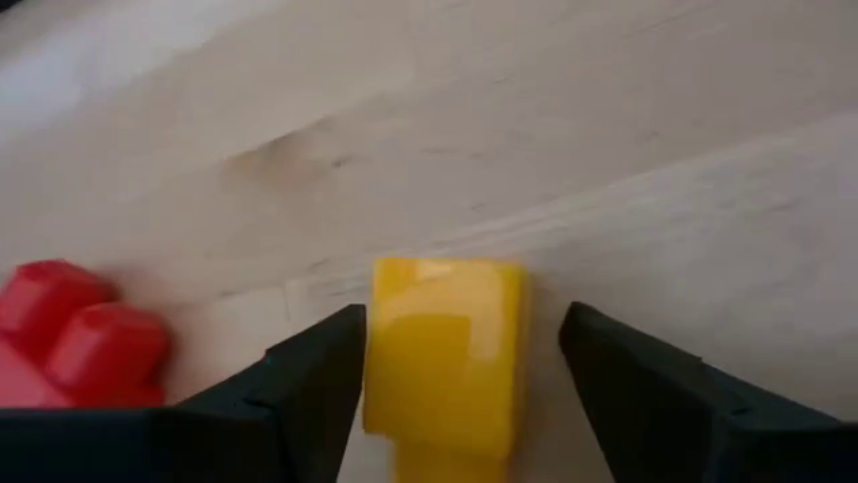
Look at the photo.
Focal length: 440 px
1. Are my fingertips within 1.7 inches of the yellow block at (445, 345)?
Yes.
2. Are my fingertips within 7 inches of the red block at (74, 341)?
Yes.
